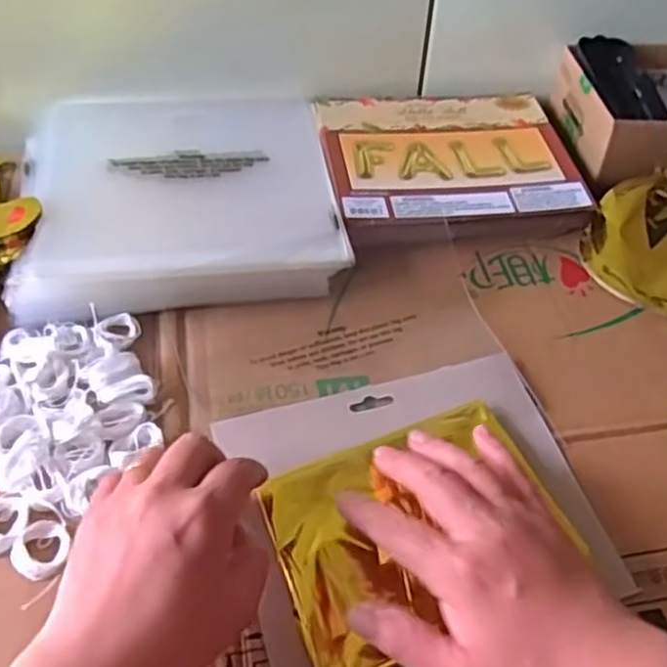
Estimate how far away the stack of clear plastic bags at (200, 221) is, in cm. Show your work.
Edges: (4, 285), (352, 249)
Actual size ≈ 25.7 cm
Apparent size = √((352 − 4)² + (285 − 249)²) = 350 px
Focal length ≈ 760 px
Distance from the camera = focal length × actual size ÷ apparent size = 760 × 25.7 ÷ 350 = 55.8 cm
